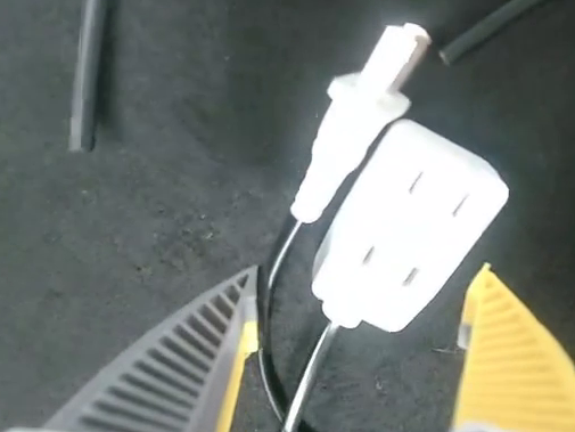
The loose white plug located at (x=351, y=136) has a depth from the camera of 118 mm.
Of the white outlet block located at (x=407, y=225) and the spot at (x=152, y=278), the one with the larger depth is the spot at (x=152, y=278).
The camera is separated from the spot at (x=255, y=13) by 119 mm.
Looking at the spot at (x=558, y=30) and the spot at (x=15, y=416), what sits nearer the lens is the spot at (x=558, y=30).
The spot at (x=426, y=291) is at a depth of 128 mm.
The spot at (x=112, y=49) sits 123 mm from the camera.
